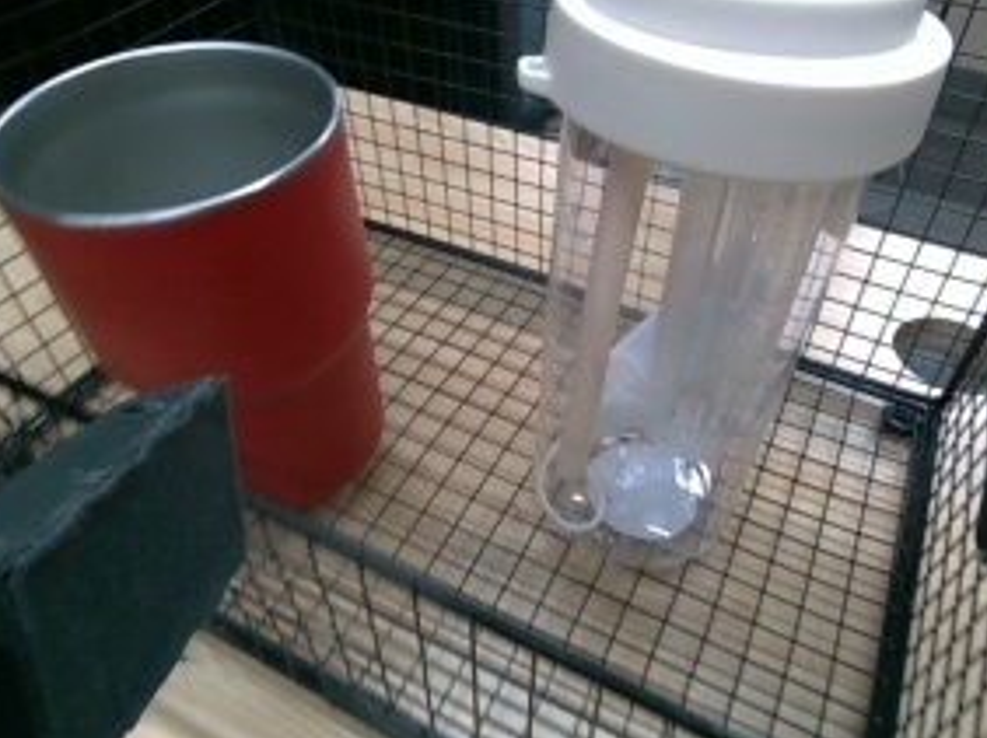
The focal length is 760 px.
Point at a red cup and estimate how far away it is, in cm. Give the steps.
Location: (197, 264)
Edges: (63, 307), (366, 253)
Apparent span = √((366 - 63)² + (307 - 253)²) = 308 px
Physical span ≈ 7.4 cm
Depth = focal length · physical span / apparent span = 760 · 7.4 / 308 = 18.3 cm
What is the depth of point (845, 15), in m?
0.14
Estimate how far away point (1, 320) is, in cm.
34.6
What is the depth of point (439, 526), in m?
0.27
